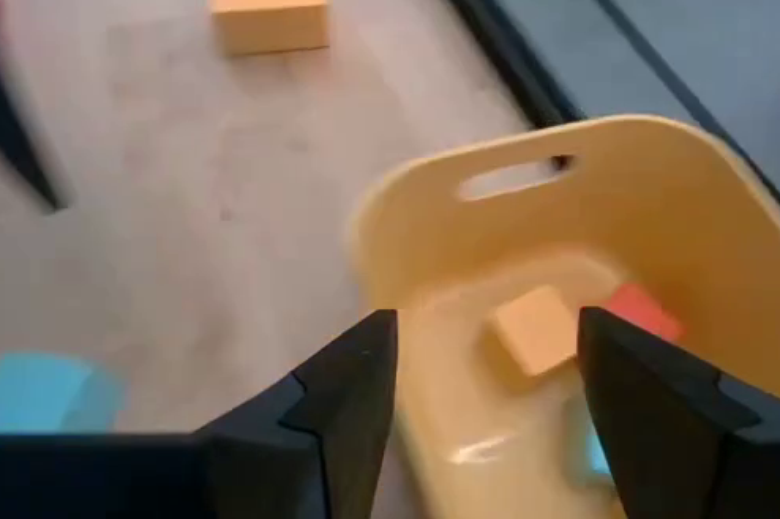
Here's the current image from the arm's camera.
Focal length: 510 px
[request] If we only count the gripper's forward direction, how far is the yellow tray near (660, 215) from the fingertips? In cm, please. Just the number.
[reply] 11
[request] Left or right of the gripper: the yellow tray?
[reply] right
